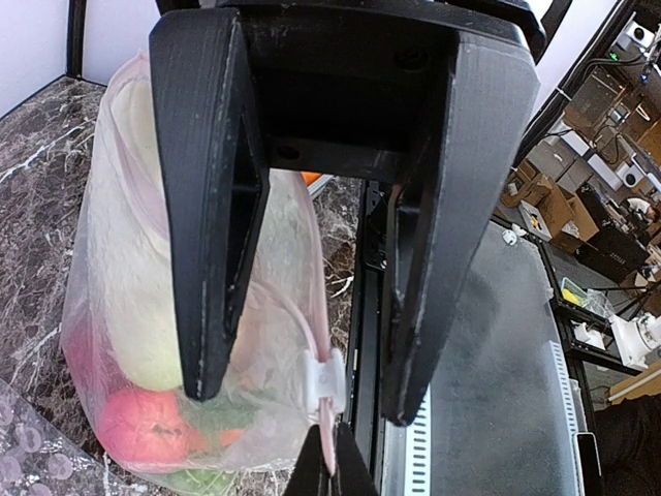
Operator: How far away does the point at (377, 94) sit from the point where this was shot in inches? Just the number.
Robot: 3.4
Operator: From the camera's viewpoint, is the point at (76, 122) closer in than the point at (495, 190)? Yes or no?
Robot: no
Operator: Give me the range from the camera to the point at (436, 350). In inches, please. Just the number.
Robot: 2.4
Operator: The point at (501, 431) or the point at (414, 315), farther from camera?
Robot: point at (501, 431)
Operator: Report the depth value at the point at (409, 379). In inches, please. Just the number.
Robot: 2.4
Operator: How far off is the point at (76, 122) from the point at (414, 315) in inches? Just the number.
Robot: 26.8
